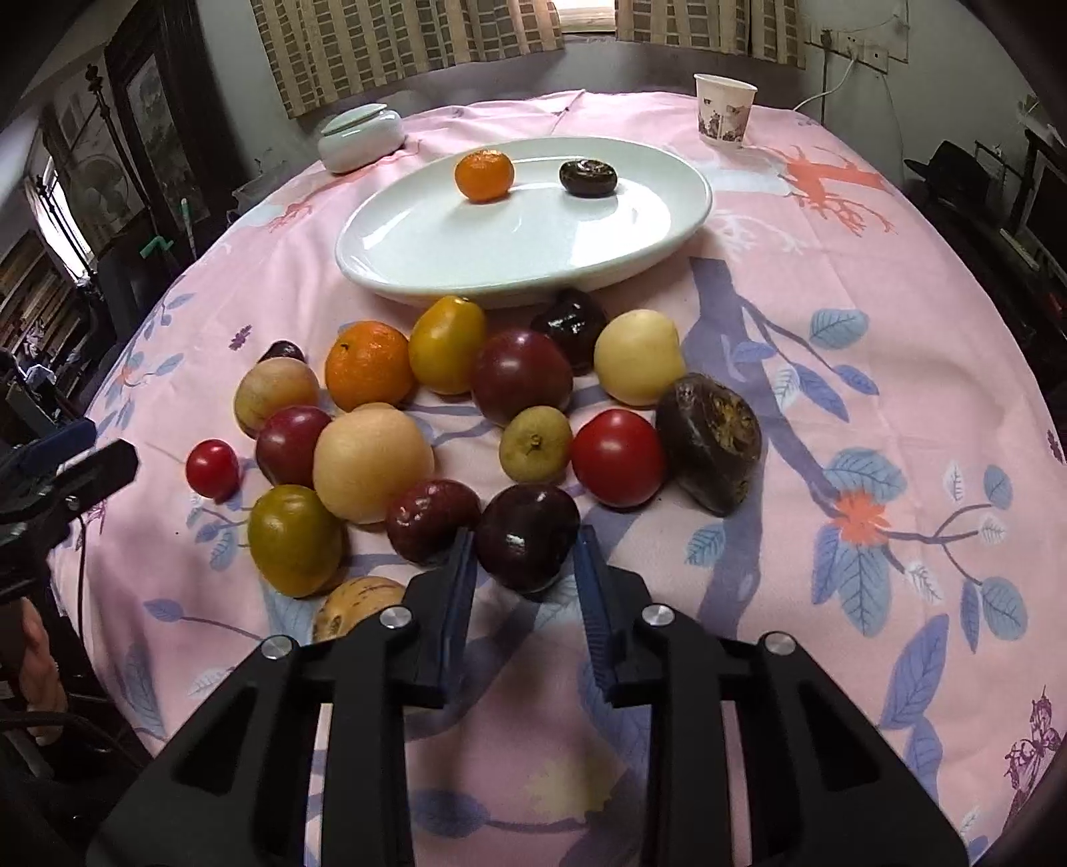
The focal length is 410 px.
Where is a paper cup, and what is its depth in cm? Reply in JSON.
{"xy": [720, 107], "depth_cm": 29.6}
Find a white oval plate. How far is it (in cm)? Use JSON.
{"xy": [417, 242], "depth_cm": 26.6}
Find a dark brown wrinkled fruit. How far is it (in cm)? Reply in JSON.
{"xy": [705, 425], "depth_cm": 11.9}
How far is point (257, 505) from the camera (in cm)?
12.7
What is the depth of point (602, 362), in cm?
15.9
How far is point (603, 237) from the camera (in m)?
0.233
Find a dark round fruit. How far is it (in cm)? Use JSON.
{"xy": [424, 519], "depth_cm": 12.3}
